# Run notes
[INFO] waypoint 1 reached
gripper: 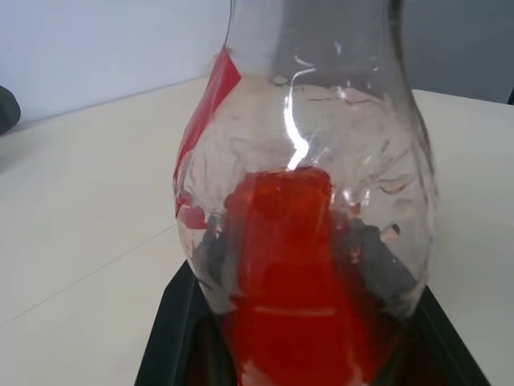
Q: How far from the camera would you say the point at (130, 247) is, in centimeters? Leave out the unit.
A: 25.9
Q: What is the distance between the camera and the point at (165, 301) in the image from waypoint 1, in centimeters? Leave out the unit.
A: 6.8
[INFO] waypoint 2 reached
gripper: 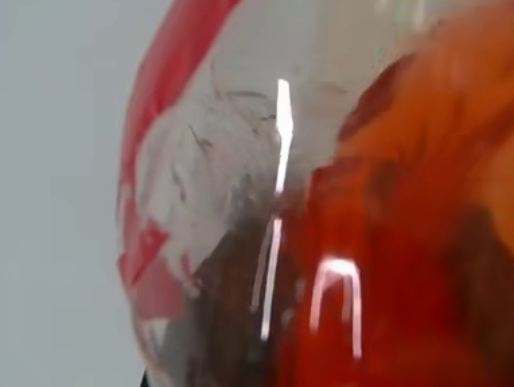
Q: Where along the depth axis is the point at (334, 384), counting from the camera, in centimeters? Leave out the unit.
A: 6.6
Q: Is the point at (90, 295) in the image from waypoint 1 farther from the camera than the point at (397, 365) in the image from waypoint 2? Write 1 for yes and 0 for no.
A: 1
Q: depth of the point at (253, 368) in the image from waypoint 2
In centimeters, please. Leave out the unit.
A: 7.0
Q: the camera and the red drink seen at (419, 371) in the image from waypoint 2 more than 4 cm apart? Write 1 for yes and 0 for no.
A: 1
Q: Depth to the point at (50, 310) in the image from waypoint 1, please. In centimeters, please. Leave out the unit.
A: 21.1
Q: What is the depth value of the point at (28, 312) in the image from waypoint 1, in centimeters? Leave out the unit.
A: 21.1
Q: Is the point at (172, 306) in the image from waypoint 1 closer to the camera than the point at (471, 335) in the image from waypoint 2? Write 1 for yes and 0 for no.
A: 1
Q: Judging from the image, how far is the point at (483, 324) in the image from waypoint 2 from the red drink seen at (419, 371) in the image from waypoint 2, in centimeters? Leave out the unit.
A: 4.2
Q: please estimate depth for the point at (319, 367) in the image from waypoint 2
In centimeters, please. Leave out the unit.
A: 6.8
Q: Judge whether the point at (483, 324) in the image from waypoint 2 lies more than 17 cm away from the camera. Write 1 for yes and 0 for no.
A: 0
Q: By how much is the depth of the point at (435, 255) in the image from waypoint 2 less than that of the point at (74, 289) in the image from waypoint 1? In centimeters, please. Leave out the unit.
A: 8.3
